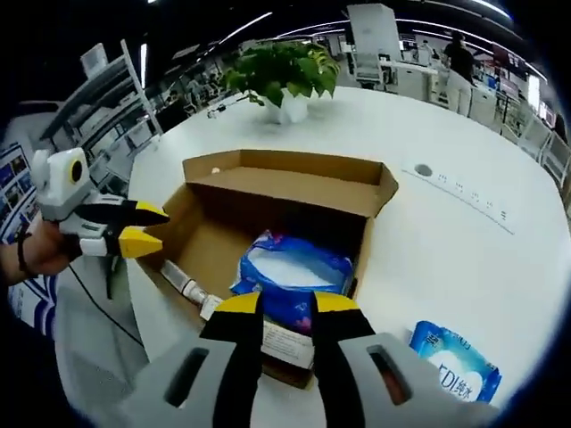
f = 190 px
estimated depth of the shoe box at x=277, y=183: 0.27m
viewer distance to the white table at x=446, y=223: 0.22m
distant one of point x=358, y=140, point x=179, y=272: point x=358, y=140
camera-to-point x=375, y=259 distance: 0.22m
